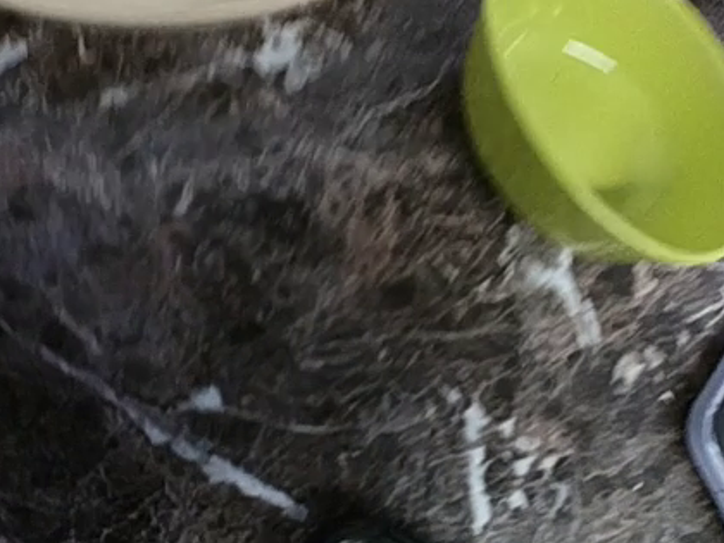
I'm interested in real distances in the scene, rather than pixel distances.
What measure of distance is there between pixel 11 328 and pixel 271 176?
0.085 metres

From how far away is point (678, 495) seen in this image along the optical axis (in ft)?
0.629

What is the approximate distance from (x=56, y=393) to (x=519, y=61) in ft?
0.590

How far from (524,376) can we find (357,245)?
0.067m

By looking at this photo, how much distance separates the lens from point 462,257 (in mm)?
184

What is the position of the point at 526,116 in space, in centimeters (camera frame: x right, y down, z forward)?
(4.1, -3.8, 14.1)

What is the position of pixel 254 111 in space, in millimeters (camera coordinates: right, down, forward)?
(-32, -49, 174)

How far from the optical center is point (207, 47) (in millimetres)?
175

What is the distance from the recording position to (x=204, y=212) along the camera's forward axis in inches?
6.35

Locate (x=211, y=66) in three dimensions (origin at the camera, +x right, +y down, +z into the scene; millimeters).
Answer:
(-46, -65, 174)

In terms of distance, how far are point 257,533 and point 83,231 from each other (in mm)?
95

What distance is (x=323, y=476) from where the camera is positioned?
0.504 ft

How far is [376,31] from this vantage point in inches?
7.75

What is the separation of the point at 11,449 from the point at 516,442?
146mm

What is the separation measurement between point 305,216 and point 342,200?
0.012 m

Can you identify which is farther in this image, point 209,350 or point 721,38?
point 721,38

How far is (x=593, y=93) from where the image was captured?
0.206m

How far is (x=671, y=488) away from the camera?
19.1 centimetres

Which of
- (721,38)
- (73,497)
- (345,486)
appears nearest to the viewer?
(73,497)

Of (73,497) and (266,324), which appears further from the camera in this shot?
(266,324)

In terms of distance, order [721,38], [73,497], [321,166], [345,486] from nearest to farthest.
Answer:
[73,497] < [345,486] < [321,166] < [721,38]

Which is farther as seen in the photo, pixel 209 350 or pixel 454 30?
pixel 454 30

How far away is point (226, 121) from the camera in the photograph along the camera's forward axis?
17.0 cm
